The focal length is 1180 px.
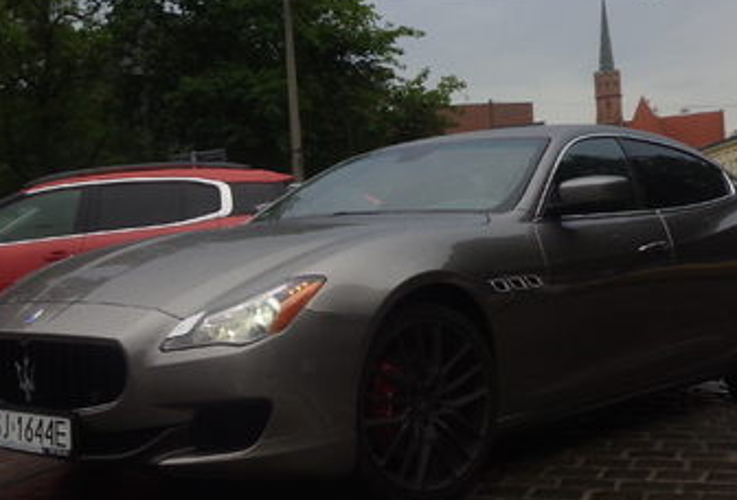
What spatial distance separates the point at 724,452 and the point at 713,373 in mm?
917

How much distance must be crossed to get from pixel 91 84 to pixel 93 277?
38022mm

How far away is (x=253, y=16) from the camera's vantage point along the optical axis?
38.7 metres

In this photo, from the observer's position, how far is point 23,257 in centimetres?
922

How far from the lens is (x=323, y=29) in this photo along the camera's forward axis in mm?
40627

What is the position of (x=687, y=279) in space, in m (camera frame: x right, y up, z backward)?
(1.52, -0.14, -5.74)

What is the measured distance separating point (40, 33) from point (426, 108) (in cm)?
1580

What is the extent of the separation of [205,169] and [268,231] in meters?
5.33

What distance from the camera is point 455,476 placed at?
171 inches

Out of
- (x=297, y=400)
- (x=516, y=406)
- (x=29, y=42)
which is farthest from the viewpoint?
(x=29, y=42)

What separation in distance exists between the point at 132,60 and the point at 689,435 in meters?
36.3

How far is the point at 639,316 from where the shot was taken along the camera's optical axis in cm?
536

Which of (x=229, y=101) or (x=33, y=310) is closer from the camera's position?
(x=33, y=310)

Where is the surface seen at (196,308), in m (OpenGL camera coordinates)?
(-0.57, -0.19, -3.90)

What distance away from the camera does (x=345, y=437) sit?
12.9 feet

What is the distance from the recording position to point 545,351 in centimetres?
479

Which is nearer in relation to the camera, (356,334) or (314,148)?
(356,334)

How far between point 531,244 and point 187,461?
1.77 m

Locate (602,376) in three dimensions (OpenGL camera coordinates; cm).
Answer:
(100, -54, -510)

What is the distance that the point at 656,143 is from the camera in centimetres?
622

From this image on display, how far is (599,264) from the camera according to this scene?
5.13 meters

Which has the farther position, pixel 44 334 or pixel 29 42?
pixel 29 42

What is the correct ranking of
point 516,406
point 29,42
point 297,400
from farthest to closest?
point 29,42, point 516,406, point 297,400
